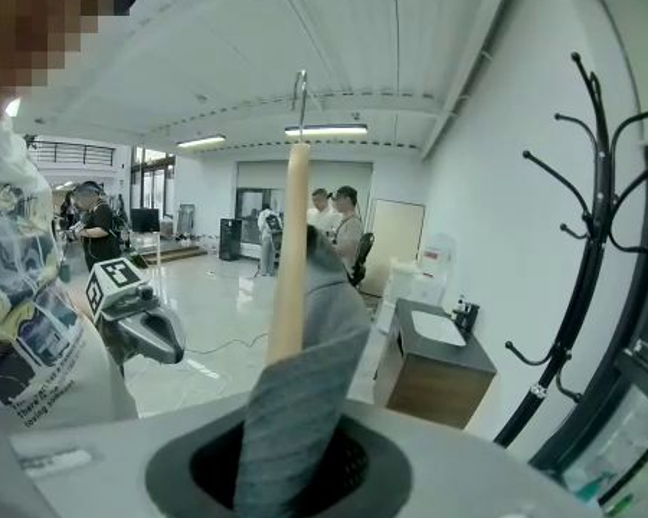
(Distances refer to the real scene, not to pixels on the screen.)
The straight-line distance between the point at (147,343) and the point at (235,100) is 3.64 m.
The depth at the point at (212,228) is 4.88 m.
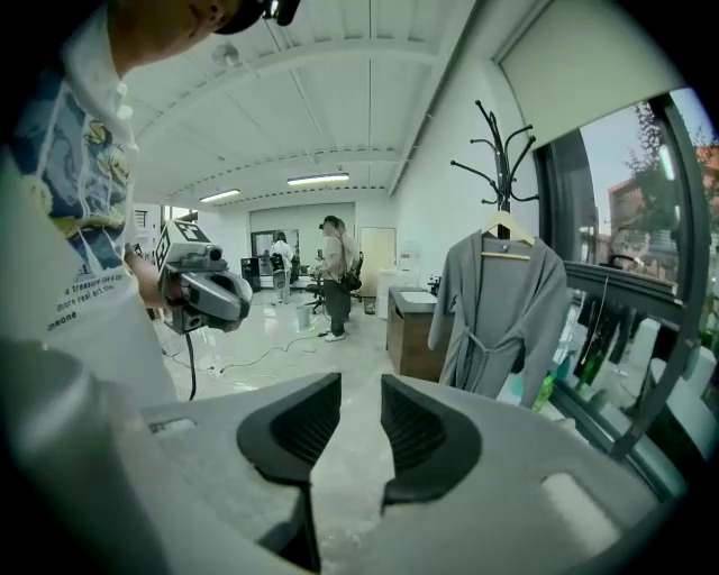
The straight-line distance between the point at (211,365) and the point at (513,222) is 2.53 m.
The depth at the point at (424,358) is 1.11 m.
